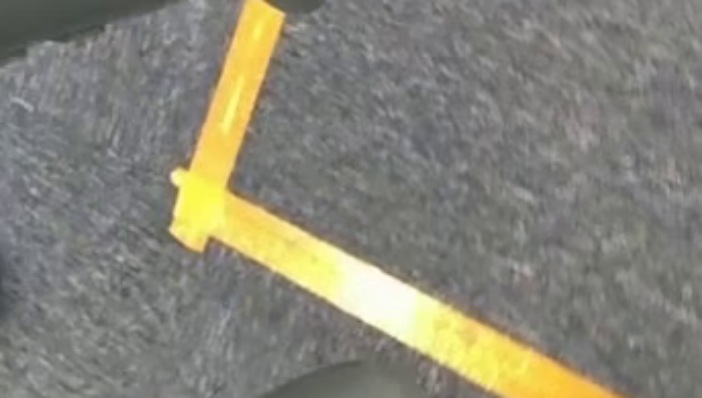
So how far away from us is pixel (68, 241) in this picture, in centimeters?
71.1 cm
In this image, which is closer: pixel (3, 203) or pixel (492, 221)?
pixel (492, 221)
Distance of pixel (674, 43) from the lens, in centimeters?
48.6 cm
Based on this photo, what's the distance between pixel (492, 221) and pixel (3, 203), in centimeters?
41.4 cm
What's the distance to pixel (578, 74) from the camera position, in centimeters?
51.4 cm
